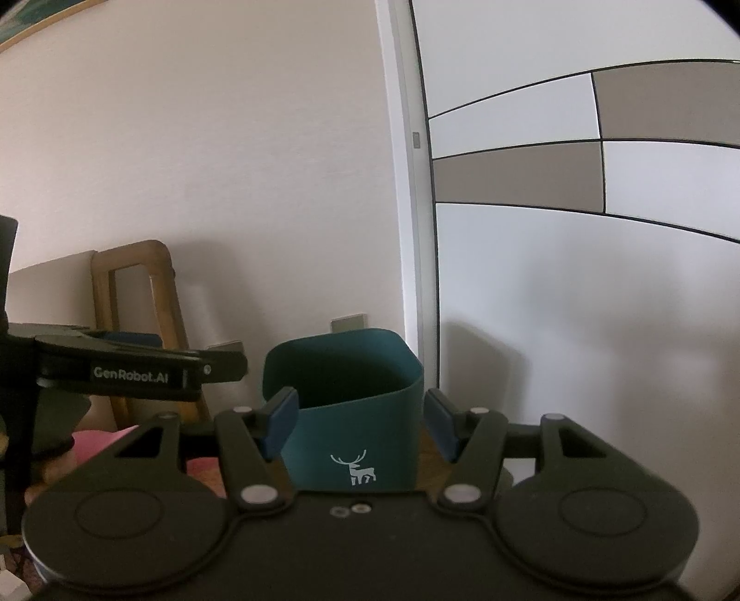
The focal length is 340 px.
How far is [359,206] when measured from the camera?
63.7 centimetres

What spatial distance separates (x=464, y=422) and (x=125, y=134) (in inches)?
28.12

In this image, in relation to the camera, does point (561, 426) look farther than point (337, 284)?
No

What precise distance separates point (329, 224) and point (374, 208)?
9.2 centimetres

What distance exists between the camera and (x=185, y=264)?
58.3 centimetres

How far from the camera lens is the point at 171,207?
1.783 ft

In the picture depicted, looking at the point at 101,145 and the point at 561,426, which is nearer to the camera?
the point at 561,426

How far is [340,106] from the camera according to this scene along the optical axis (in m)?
0.567

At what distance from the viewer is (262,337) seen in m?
0.664

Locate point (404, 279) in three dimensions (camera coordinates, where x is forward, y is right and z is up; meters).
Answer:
(0.710, 0.087, 0.094)

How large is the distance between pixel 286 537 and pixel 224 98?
2.252 feet

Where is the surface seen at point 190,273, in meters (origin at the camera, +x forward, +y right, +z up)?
(0.591, -0.319, 0.095)

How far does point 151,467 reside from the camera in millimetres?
61

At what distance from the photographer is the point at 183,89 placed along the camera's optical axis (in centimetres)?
47.6

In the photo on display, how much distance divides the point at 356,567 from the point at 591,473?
53 mm

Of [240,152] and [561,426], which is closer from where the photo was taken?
[561,426]

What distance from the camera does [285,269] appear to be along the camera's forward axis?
63.8 cm
